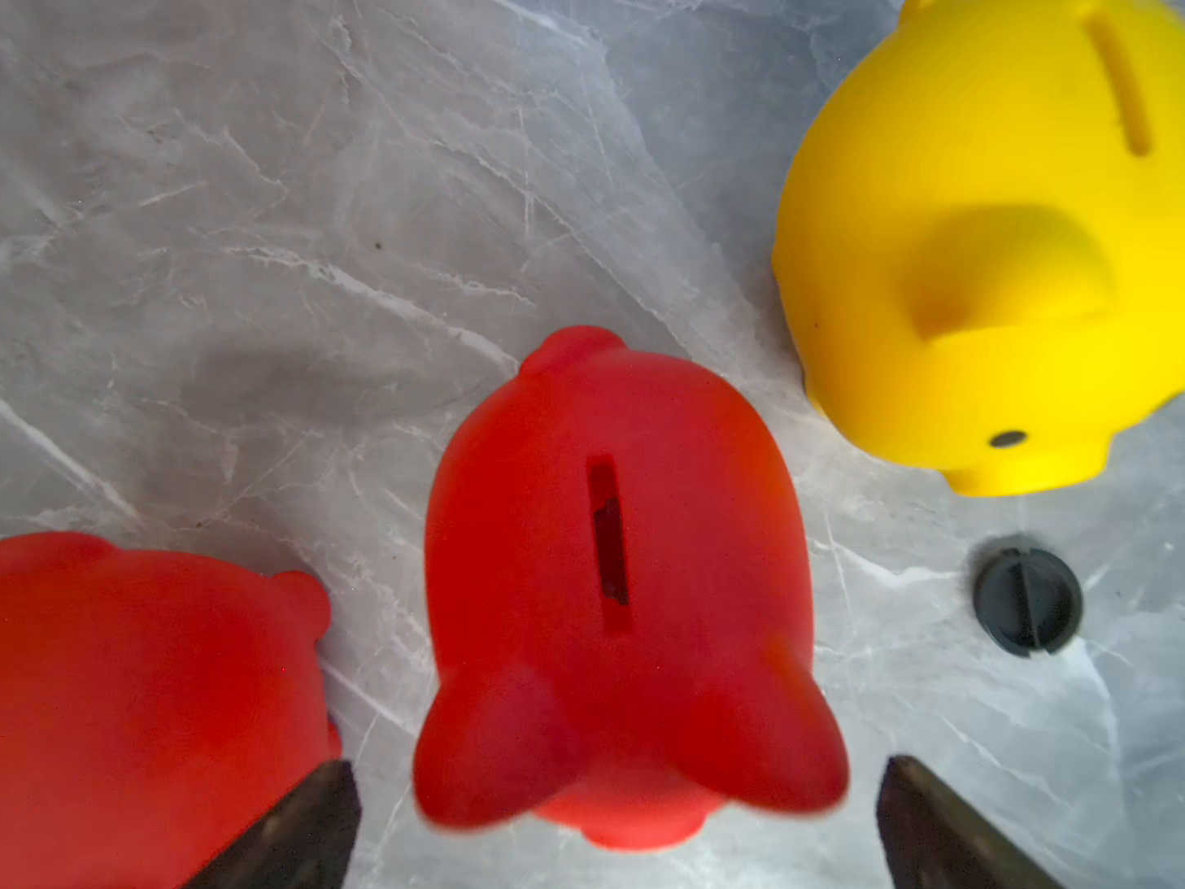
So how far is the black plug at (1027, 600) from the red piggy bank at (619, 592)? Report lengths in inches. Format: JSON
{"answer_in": 6.7}
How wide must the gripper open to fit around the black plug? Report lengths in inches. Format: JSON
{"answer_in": 1.4}
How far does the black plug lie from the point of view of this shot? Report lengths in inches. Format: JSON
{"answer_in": 7.6}
